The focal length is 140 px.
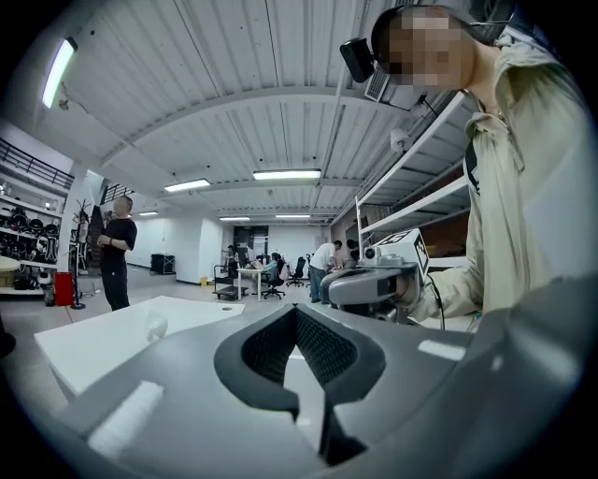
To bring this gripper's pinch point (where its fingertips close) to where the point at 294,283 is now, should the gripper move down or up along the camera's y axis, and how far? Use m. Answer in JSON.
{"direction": "down", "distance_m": 1.726}

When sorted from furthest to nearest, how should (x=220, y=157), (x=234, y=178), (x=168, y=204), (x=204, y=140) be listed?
(x=168, y=204) > (x=234, y=178) > (x=220, y=157) > (x=204, y=140)

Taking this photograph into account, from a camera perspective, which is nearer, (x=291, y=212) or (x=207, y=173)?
(x=207, y=173)

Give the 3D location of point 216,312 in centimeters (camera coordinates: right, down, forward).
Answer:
(-42.0, 39.4, 62.4)

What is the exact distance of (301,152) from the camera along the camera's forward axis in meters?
2.36

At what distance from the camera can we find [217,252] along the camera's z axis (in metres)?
5.21

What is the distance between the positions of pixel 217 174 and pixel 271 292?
327.0cm

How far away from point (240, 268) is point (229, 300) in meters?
0.82

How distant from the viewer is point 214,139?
6.118ft

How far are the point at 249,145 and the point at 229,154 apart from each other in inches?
18.85

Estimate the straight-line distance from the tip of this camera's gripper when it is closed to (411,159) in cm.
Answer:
149.8

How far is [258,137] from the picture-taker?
195.2 cm

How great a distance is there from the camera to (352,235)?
2.94 meters

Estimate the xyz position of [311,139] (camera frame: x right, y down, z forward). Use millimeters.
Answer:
(236, -1596, 2040)

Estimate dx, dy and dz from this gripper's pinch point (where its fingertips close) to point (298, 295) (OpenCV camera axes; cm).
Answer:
(3.0, 162.2, 379.2)

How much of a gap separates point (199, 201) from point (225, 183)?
5.991 feet

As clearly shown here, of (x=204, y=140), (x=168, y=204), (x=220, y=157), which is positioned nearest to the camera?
(x=204, y=140)

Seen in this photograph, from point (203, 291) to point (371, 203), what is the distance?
4.66 m

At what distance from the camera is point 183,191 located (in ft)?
10.54

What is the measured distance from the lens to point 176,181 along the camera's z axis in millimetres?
2814

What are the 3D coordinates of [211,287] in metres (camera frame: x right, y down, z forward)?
(-2.788, 1.648, 4.056)

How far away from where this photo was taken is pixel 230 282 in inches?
121.45

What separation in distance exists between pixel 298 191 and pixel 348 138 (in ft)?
7.00

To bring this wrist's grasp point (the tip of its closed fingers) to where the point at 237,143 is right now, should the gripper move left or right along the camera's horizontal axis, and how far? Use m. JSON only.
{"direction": "left", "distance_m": 1.014}

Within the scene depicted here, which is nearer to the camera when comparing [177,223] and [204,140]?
[204,140]

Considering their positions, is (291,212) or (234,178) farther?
(291,212)

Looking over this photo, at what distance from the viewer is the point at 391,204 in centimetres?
201.5
